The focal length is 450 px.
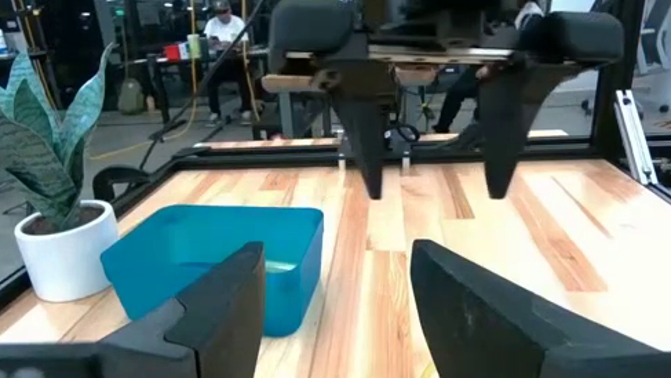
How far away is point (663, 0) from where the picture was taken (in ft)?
13.751

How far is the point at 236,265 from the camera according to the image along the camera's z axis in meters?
0.089

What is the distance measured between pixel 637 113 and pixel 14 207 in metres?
3.800

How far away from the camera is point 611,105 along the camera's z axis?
2.423 ft

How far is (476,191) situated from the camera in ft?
2.142

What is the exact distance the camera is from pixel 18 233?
0.420 meters

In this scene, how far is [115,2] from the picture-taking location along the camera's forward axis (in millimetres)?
4147

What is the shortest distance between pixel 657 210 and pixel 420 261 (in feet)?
1.959

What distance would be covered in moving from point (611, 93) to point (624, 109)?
0.042 metres

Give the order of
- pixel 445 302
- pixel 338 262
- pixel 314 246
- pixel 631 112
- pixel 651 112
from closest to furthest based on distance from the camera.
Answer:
pixel 445 302, pixel 314 246, pixel 338 262, pixel 631 112, pixel 651 112

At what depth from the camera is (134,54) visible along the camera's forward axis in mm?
4284

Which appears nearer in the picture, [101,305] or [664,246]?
[101,305]

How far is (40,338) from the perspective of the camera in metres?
0.378

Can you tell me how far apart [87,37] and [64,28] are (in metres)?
0.244

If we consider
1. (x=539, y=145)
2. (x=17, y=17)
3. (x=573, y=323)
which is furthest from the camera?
(x=17, y=17)

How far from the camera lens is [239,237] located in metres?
0.480

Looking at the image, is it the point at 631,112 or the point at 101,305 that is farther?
the point at 631,112

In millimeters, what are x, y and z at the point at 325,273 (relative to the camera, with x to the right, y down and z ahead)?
(-11, 87, 461)

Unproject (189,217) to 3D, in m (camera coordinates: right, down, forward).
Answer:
(-0.164, 0.031, 0.488)

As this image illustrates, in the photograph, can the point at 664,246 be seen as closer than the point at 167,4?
Yes

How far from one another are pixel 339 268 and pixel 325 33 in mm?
303

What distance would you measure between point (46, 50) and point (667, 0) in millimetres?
5839

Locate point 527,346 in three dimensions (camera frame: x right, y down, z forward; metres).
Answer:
(0.026, 0.022, 0.063)
